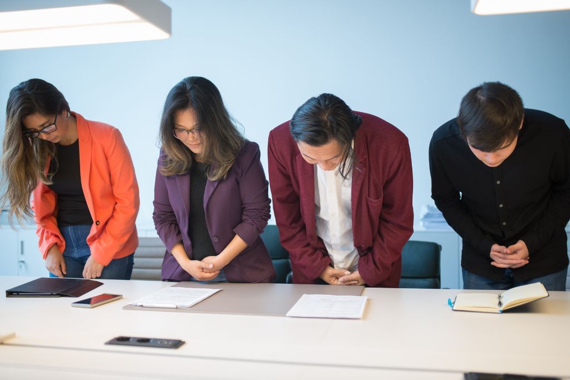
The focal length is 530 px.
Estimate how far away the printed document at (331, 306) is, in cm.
168.1
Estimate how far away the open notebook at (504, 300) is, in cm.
161.6
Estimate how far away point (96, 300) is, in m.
1.86
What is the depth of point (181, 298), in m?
1.86
